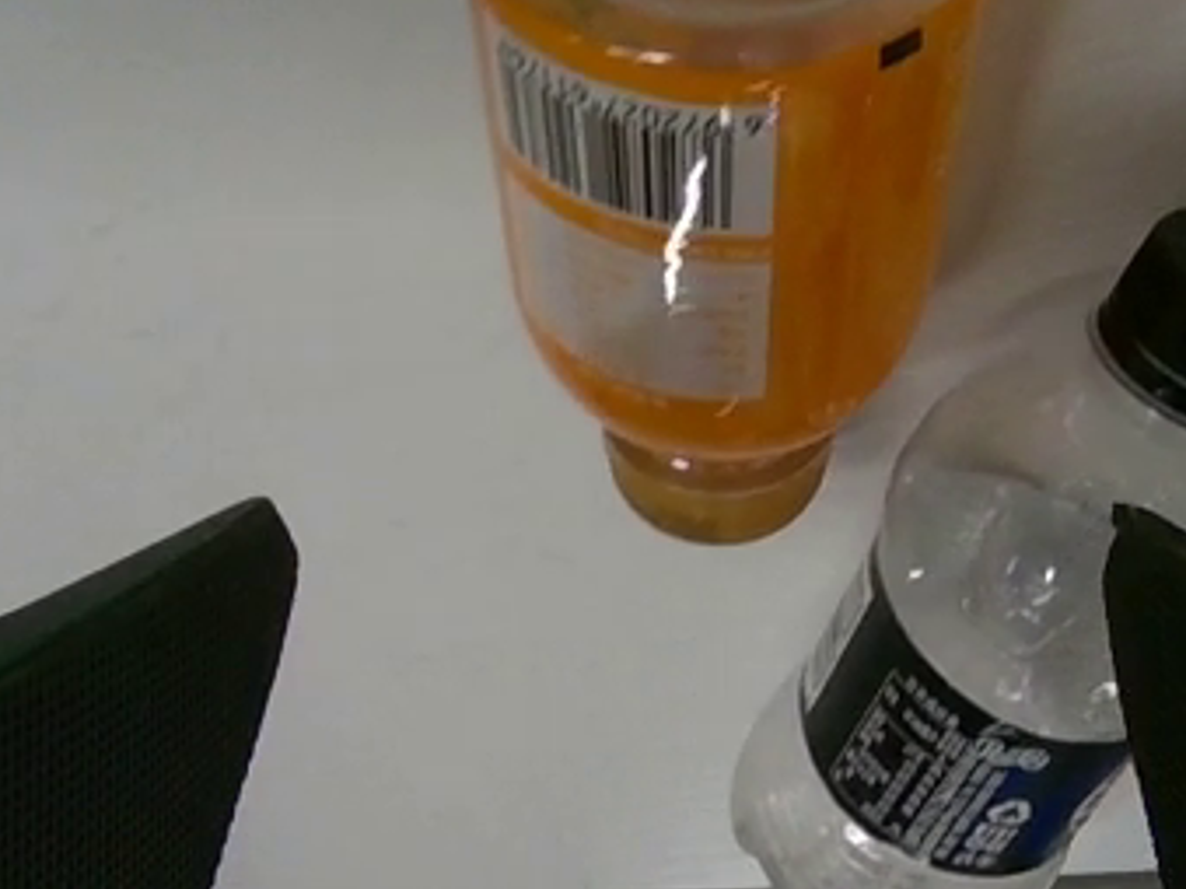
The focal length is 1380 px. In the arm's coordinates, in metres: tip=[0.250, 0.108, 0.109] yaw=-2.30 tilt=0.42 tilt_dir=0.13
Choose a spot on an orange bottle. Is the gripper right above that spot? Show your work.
Orange bottle: pixel (725, 190)
Spot straight below the gripper: (795, 358)
Offset right in the image ~ -0.006 m
Offset up in the image ~ 0.028 m
Image right, in the arm's axes = (cos(yaw), sin(yaw)) = (cos(-2.30), sin(-2.30)) = (-0.666, -0.746)
Image up, in the arm's axes = (-sin(yaw), cos(yaw)) = (0.746, -0.666)
Move = offset right * image right + offset up * image up = -0.006 * (-0.666, -0.746) + 0.028 * (0.746, -0.666) = (0.025, -0.014) m
Goal = tip + move = (0.250, 0.108) + (0.025, -0.014) = (0.275, 0.094) m
Length of the move = sqrt(0.025**2 + (-0.014)**2) = 0.029 m
Lined up (within 0.02 m)? 0.029 >= 0.02, so no
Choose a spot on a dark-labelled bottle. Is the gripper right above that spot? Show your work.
Dark-labelled bottle: pixel (998, 694)
Spot straight below the gripper: (795, 358)
Offset right in the image ~ 0.031 m
Offset up in the image ~ -0.058 m
Image right, in the arm's axes = (cos(yaw), sin(yaw)) = (cos(-2.30), sin(-2.30)) = (-0.666, -0.746)
Image up, in the arm's axes = (-sin(yaw), cos(yaw)) = (0.746, -0.666)
Move = offset right * image right + offset up * image up = 0.031 * (-0.666, -0.746) + (-0.058) * (0.746, -0.666) = (-0.064, 0.016) m
Goal = tip + move = (0.250, 0.108) + (-0.064, 0.016) = (0.186, 0.124) m
Length of the move = sqrt((-0.064)**2 + 0.016**2) = 0.066 m
Lined up (within 0.02 m)? 0.066 >= 0.02, so no
